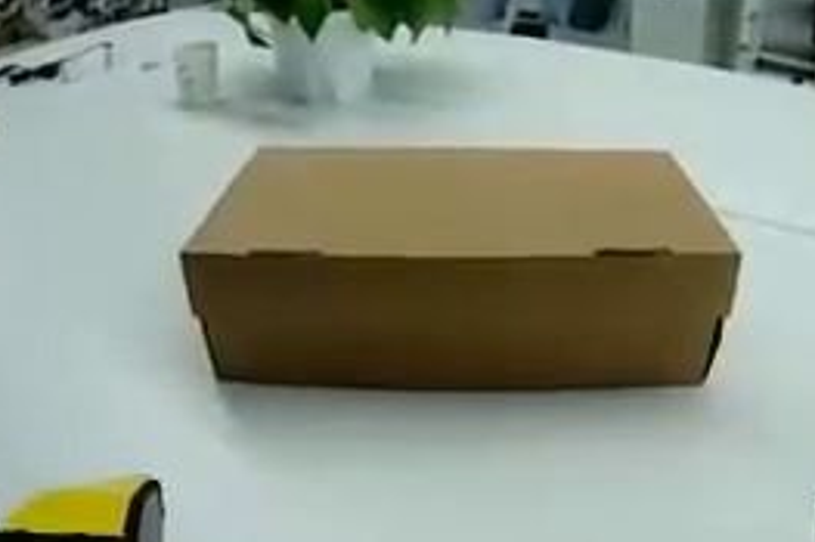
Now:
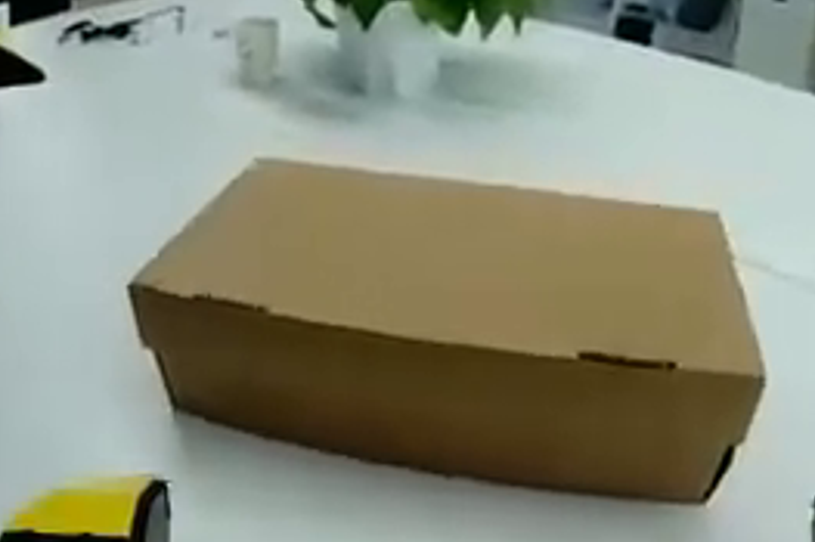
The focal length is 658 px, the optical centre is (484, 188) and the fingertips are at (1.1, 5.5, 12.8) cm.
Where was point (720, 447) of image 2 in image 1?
[711, 322]
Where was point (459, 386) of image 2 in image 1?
[491, 299]
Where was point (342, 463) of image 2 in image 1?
[378, 395]
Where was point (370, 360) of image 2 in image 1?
[410, 289]
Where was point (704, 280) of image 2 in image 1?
[673, 195]
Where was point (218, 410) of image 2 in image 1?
[256, 371]
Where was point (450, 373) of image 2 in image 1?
[479, 289]
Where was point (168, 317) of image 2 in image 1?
[220, 280]
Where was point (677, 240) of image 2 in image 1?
[642, 171]
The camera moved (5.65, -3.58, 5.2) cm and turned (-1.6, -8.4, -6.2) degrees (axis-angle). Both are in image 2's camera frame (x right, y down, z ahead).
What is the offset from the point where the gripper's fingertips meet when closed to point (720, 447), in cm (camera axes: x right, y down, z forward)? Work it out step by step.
Match in image 1: (711, 322)
Lens distortion: too large to triangulate
Estimated depth ≈ 26.6 cm
Right of the camera ≈ 10.6 cm
Down from the camera ≈ 11.7 cm
Offset = (right, down, depth) - fingertips = (10.6, 11.7, 26.6) - (1.1, 5.5, 12.8) = (9.5, 6.2, 13.8) cm
Between the fingers? no
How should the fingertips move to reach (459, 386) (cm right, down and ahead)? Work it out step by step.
Match in image 1: (491, 299)
Lens distortion: small
With the camera's turn undone = (491, 299) rotated by (1.6, 8.4, 6.2) degrees = (577, 287)
Parallax in x = 577 - 459 = 118 px
Pixels from centre = 577 - 484 = 93 px
Depth = (focal length * move right - pixels from centre * move ahead) / parallax = (658 * 5.65 - 93 * 5.2) / 118 = (3717.7 - 483.6) / 118 = 3234.1 / 118 = 27.4 cm
Right of the camera ≈ -1.1 cm
Down from the camera ≈ 8.6 cm
Offset = (right, down, depth) - fingertips = (-1.1, 8.6, 27.4) - (1.1, 5.5, 12.8) = (-2.2, 3.1, 14.6) cm
Between the fingers? no
